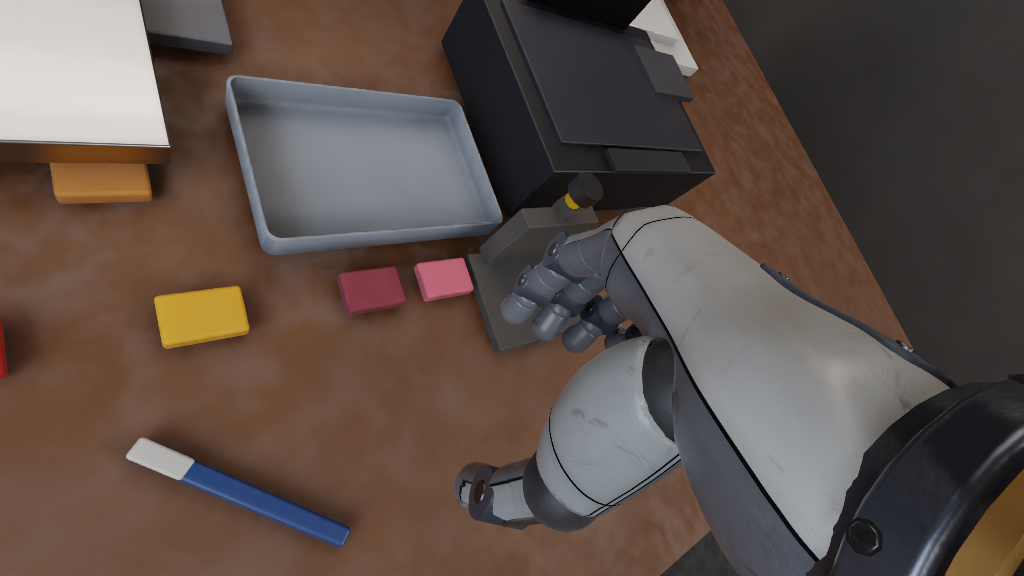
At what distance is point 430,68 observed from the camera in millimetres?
537

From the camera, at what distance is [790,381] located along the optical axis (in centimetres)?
7.1

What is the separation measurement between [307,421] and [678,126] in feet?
1.783

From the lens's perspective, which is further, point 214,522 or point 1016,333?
point 1016,333

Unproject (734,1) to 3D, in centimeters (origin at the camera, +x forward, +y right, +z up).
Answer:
(227.5, 109.8, 141.4)

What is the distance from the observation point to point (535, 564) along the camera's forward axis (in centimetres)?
38.3

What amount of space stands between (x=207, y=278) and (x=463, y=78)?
1.142 feet

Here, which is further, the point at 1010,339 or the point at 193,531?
the point at 1010,339

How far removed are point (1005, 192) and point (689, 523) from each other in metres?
2.058

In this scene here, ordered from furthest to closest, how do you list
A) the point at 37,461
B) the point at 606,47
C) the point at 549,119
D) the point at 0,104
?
the point at 606,47 > the point at 549,119 > the point at 0,104 > the point at 37,461

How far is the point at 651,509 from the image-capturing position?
46.9 centimetres

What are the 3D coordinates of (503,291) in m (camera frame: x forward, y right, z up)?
(0.457, -0.008, -0.003)

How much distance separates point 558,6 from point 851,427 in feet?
1.965

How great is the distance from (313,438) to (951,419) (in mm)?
350

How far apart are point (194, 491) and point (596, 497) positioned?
0.291 metres

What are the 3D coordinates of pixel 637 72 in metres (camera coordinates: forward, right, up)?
(0.592, 0.161, 0.277)

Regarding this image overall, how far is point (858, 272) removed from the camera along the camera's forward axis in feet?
3.353

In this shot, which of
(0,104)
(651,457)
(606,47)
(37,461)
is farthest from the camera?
(606,47)

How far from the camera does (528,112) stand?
454 mm

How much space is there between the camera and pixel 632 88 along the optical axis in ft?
1.867

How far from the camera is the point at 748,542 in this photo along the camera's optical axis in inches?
2.79

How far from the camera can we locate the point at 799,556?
6.3 cm

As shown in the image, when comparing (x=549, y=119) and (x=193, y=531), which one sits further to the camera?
(x=549, y=119)
